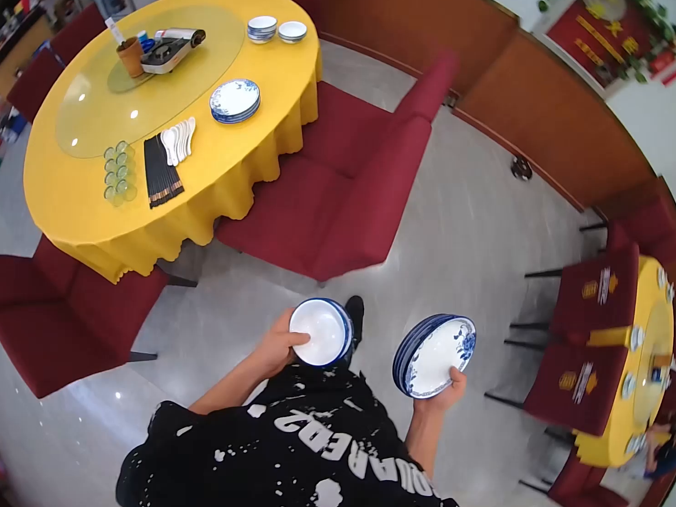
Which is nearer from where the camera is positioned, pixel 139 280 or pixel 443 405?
pixel 443 405

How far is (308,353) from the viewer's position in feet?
1.497

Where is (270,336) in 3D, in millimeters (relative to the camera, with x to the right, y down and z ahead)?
(-108, 131, 426)

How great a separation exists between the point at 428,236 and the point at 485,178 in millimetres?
683

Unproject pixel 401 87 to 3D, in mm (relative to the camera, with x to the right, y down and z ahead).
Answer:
(488, -1313, 1921)

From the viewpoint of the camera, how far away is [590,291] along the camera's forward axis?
989mm

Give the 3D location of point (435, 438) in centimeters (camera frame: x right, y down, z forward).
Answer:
(17.9, 34.6, 42.2)

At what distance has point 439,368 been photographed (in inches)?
17.43

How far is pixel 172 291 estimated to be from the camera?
1389 mm

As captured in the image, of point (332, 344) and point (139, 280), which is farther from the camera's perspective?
point (139, 280)

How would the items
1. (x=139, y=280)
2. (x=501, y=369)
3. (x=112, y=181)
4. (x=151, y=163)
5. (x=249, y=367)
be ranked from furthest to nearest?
(x=501, y=369) → (x=139, y=280) → (x=151, y=163) → (x=112, y=181) → (x=249, y=367)

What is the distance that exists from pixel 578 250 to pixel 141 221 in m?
2.949

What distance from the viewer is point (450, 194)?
1.710 meters

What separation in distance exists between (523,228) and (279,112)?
1801 mm

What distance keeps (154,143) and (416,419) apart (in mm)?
1046

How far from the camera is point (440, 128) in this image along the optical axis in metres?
1.742

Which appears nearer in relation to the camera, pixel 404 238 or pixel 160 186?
pixel 160 186

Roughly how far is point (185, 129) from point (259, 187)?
389 mm

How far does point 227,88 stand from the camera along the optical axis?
0.774m

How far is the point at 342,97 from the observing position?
115.4cm

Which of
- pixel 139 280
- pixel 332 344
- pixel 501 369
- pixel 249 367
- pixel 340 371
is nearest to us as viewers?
pixel 249 367

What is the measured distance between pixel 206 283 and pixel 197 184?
0.829 metres

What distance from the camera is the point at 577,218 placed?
5.992 feet
